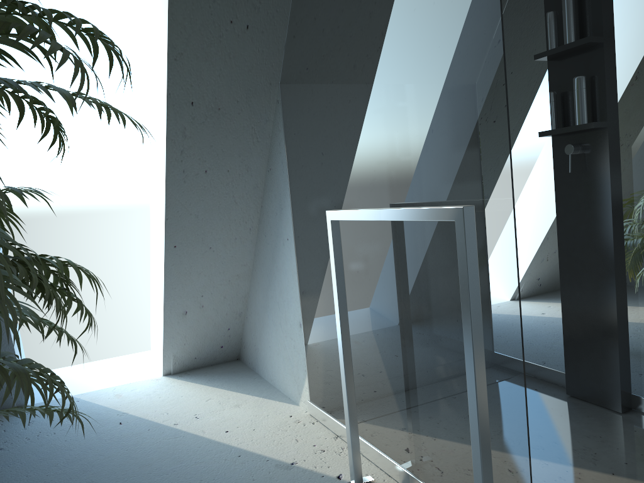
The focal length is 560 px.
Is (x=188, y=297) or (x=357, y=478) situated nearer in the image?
(x=357, y=478)

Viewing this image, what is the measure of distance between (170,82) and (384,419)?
140cm

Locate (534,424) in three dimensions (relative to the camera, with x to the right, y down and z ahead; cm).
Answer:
(79, 68, 207)

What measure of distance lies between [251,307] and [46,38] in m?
2.10

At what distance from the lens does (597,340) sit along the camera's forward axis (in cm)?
214

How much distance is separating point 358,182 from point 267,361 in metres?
1.36

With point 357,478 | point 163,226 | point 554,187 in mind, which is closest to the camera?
point 357,478

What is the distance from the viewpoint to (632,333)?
207 centimetres

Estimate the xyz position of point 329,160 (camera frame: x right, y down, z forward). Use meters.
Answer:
(0.03, -0.28, 1.90)

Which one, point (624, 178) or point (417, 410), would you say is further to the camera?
point (624, 178)

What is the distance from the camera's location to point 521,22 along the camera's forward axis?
236 cm

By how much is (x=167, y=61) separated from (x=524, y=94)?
4.84 ft

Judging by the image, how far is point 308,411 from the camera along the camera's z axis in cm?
236

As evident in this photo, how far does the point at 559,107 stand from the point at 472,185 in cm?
113

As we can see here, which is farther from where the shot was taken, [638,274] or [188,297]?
[188,297]

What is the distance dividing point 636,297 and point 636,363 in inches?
9.8

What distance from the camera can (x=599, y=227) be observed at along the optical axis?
6.79 feet

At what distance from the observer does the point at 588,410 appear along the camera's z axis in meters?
2.14

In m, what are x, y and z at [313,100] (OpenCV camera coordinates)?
(-0.03, -0.49, 1.96)

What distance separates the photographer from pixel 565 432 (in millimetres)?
1979

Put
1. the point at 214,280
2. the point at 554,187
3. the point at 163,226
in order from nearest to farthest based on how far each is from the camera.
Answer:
the point at 554,187 → the point at 163,226 → the point at 214,280

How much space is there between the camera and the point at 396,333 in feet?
5.40

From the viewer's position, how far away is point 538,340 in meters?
2.49
